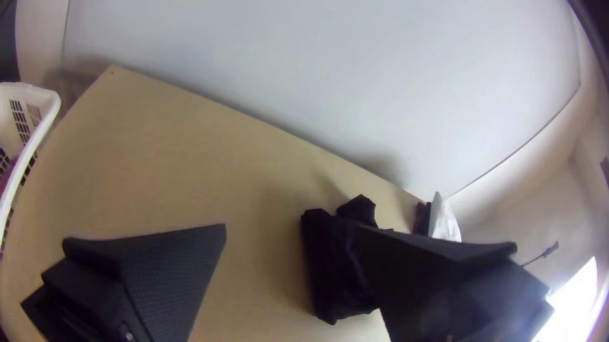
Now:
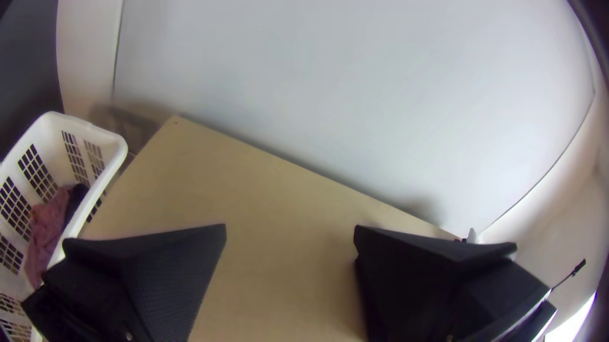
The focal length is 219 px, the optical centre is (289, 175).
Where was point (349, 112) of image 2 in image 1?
[299, 55]
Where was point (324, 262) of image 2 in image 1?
[262, 218]
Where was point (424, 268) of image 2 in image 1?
on the gripper
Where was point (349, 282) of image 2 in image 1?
[292, 243]
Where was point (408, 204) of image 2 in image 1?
[367, 161]
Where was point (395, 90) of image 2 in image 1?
[352, 33]
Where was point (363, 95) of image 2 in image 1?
[315, 36]
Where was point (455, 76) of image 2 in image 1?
[424, 25]
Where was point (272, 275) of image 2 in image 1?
hidden
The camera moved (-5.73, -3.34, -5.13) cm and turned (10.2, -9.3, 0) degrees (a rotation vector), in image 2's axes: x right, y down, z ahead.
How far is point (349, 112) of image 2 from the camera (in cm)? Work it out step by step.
Match in image 1: (299, 55)
Lens distortion: too large to triangulate
Depth ~ 56.0 cm
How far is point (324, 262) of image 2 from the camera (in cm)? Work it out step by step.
Match in image 1: (262, 218)
Lens distortion: too large to triangulate
Depth ~ 40.9 cm
